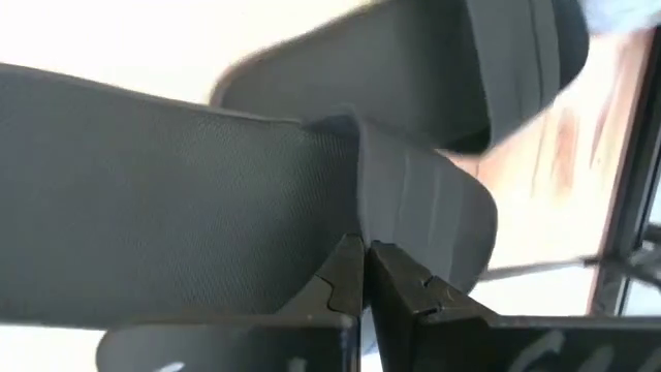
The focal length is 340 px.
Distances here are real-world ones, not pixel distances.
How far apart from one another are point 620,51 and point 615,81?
24mm

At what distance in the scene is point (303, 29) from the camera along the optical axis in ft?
0.607

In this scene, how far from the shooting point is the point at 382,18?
0.190 metres

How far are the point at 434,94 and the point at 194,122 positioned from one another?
139mm

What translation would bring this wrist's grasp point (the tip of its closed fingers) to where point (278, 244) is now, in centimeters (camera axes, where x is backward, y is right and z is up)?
(-4.7, -3.6, -0.8)

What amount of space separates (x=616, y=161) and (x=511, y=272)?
14.6cm

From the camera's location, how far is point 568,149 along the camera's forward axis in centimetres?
28.0

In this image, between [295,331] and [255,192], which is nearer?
[295,331]

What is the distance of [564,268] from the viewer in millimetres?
309

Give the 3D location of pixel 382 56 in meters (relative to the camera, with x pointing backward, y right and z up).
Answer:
(-0.194, 0.029, 0.077)

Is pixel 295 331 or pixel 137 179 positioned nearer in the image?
pixel 295 331

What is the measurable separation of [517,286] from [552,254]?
4.5 cm

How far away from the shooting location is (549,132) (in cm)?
26.9

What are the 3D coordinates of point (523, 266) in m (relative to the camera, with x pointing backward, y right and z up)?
(-0.289, 0.166, -0.068)

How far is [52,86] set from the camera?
145 mm

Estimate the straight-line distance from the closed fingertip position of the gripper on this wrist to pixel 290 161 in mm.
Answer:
64

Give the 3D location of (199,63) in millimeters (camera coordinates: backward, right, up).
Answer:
(-171, -68, 64)

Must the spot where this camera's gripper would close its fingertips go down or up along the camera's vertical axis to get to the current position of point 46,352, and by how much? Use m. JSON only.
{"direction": "down", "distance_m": 0.067}

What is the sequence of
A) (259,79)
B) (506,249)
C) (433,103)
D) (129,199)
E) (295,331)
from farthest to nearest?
1. (506,249)
2. (433,103)
3. (259,79)
4. (129,199)
5. (295,331)

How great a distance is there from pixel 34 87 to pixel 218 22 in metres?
0.086

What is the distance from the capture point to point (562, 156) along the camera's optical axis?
27.9 centimetres

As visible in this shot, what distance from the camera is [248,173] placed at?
0.155m

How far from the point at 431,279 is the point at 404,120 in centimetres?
14.8

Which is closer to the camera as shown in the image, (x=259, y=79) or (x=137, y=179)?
(x=137, y=179)

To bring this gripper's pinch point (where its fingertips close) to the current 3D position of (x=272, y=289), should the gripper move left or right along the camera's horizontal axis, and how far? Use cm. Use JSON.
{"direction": "left", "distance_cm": 3.8}

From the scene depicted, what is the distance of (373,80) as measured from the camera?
195mm

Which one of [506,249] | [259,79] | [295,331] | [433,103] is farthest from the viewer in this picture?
[506,249]
